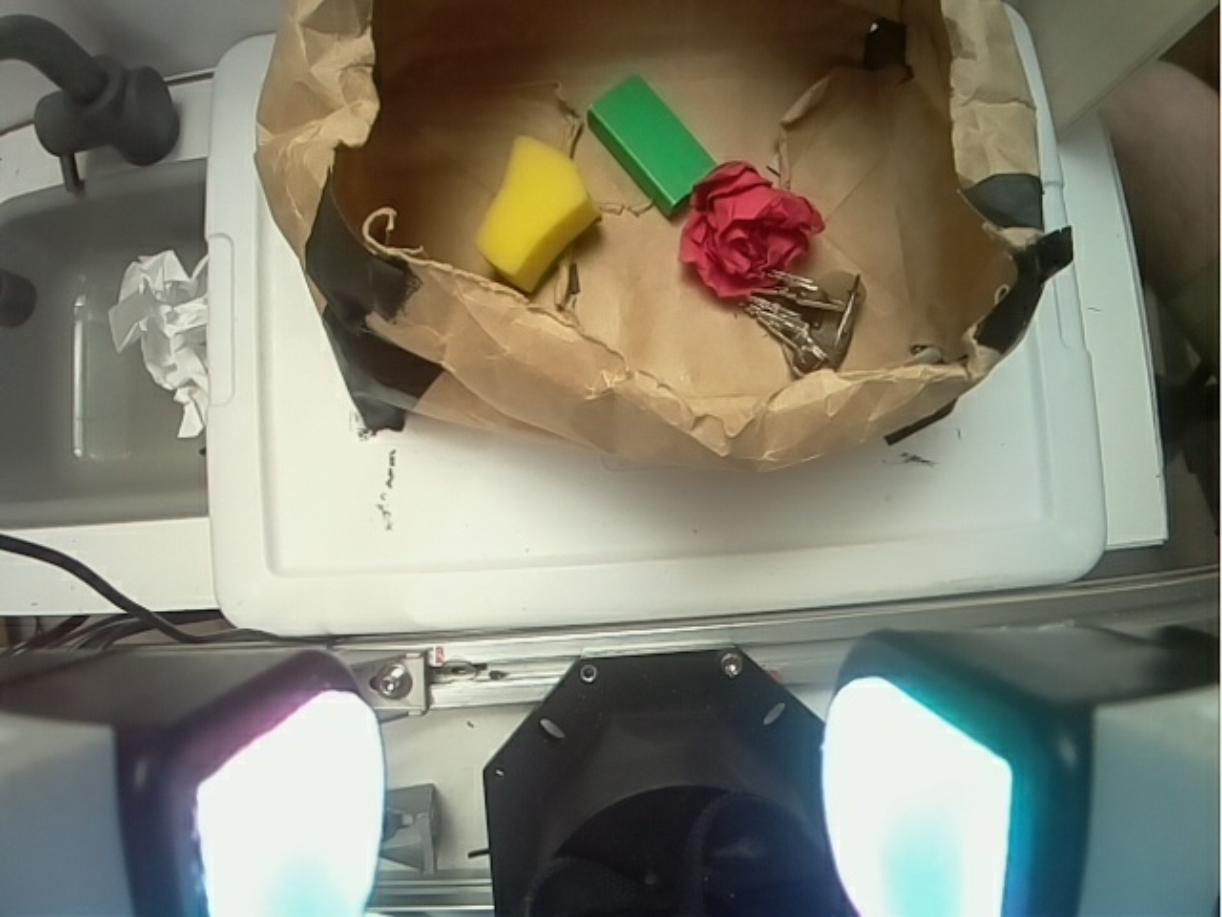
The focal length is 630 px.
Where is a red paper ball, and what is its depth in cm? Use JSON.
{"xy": [747, 226], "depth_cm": 25.4}
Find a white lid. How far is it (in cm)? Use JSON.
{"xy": [631, 526], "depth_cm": 28.6}
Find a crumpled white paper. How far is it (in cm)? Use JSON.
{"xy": [168, 325], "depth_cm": 32.1}
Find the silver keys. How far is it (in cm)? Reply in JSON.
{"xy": [804, 318], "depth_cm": 28.4}
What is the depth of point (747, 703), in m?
0.262
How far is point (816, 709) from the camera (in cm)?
28.1
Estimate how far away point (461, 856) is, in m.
0.282
